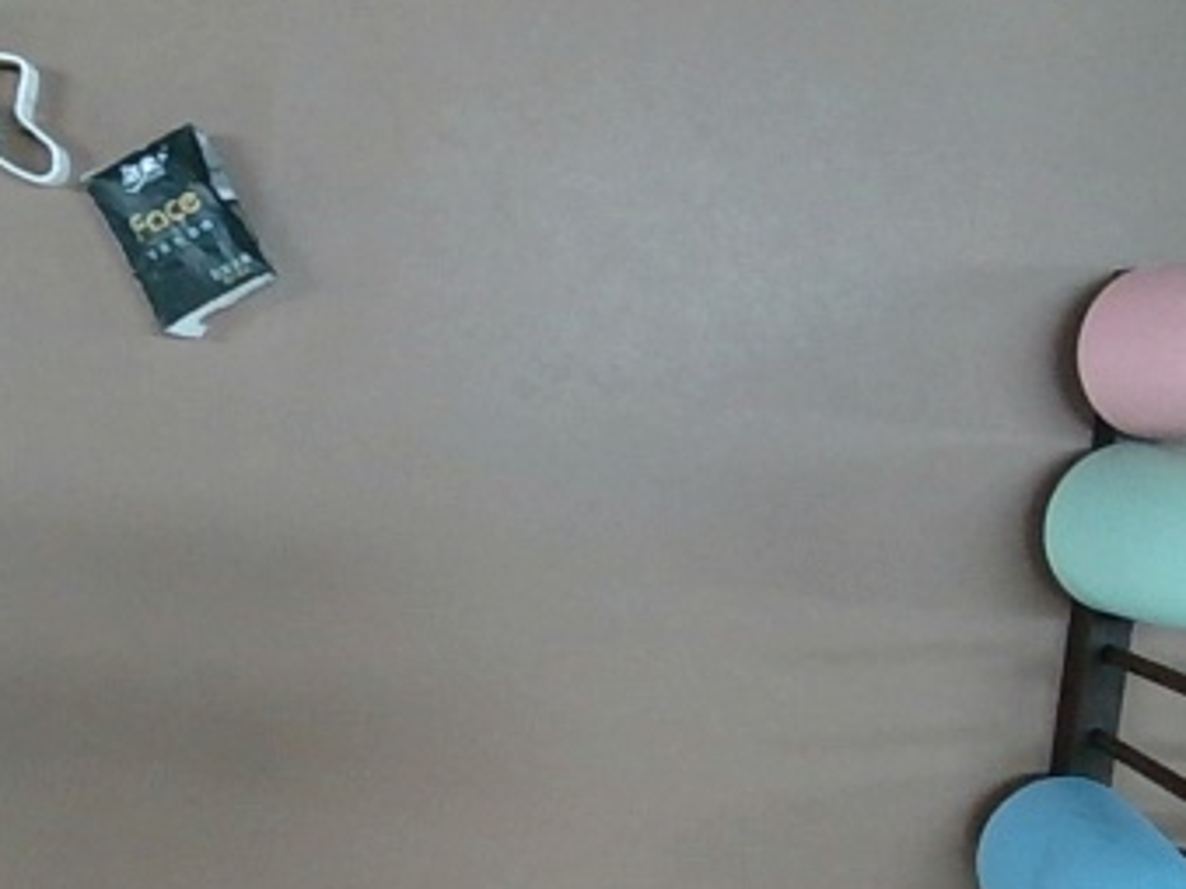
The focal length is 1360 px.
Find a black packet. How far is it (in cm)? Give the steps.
Location: (162, 201)
Edges: (140, 151), (223, 305)
Size in the image = sqrt((223 - 140)^2 + (305 - 151)^2) = 175 px
True size: about 7.3 cm
Distance from the camera = focal length * true size / size in the image = 1360 * 7.3 / 175 = 56.7 cm
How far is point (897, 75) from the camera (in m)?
0.60
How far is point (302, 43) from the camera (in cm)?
59.2
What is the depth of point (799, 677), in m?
0.63
